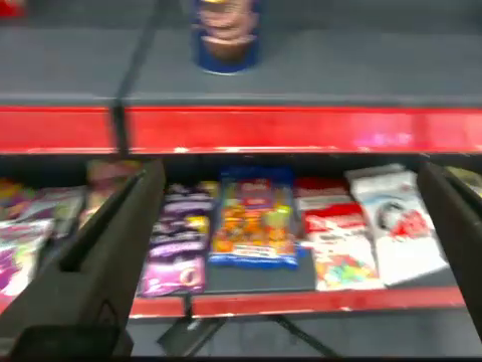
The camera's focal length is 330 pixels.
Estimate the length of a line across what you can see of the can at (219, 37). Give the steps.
True size ~ 5.7 cm
Endpoints: (194, 37), (258, 37)
Size in pixels = 258 - 194 = 64 px
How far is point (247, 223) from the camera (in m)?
0.645
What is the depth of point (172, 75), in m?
0.297
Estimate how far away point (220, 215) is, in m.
0.653
